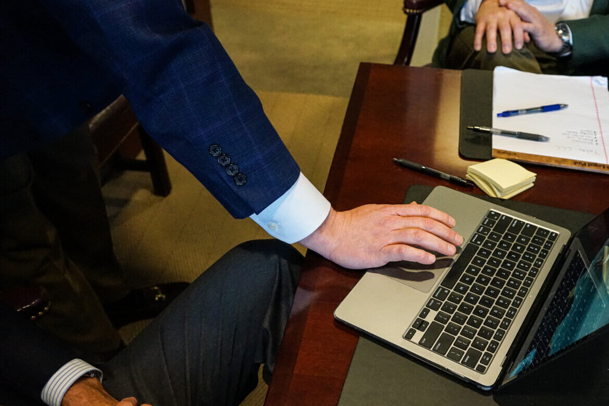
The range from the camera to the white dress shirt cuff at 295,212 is 0.984 m.
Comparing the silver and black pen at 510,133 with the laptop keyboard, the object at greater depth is the silver and black pen.
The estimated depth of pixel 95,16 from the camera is 0.852 m.
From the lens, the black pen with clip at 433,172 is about 1.097 m away.
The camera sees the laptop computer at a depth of 0.922 m.
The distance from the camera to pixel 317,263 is 0.976 m.
